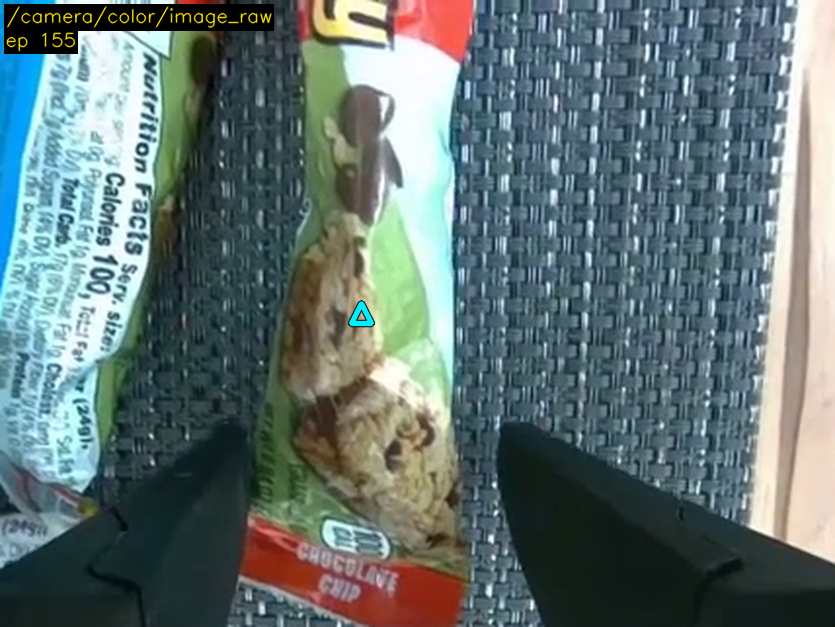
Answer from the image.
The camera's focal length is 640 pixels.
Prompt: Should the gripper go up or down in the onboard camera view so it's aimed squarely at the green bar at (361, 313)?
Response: Up

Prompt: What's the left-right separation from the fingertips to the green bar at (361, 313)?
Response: Left by 6 millimetres

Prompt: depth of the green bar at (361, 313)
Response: Roughly 88 millimetres

